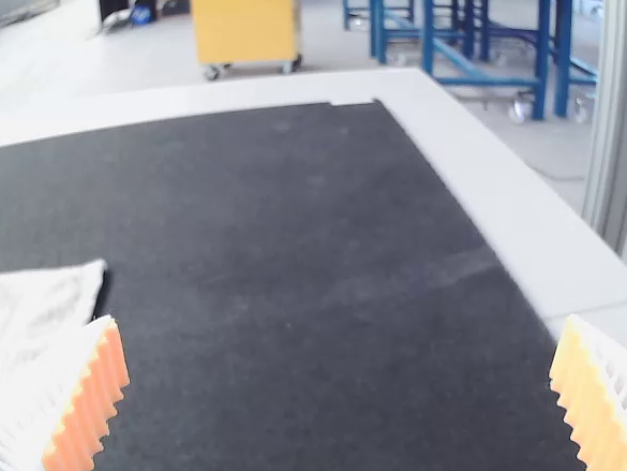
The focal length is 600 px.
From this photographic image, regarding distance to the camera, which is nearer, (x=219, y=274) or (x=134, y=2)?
(x=219, y=274)

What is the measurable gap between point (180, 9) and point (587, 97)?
4527 millimetres

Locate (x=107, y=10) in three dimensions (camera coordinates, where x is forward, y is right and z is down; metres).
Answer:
(5.544, -2.233, -2.425)

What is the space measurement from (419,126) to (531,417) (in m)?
0.554

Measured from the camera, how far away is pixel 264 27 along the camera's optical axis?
3.397m

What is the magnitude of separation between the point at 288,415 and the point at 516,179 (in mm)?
427

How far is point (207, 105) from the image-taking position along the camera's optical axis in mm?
951

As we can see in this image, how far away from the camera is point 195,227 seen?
1.863 feet

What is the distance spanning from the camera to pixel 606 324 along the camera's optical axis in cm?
40.5

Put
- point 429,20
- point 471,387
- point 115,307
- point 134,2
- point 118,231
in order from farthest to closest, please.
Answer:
point 134,2, point 429,20, point 118,231, point 115,307, point 471,387

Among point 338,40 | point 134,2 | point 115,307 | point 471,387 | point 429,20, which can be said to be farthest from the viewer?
point 134,2

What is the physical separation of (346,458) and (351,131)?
546mm

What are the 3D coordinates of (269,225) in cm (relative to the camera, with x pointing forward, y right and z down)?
(56.4, -4.2, -0.9)

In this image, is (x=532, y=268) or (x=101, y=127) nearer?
(x=532, y=268)

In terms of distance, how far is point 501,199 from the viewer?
0.604 m

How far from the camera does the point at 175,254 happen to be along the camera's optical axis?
525mm

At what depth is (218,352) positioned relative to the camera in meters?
0.405

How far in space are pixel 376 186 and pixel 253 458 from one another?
0.379 meters

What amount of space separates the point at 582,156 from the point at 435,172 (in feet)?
6.741

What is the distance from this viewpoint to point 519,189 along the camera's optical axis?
624mm

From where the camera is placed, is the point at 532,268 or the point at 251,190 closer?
the point at 532,268

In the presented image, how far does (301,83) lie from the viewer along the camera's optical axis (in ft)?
3.439

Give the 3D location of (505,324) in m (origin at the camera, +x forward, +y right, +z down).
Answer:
(0.415, 0.142, 0.066)
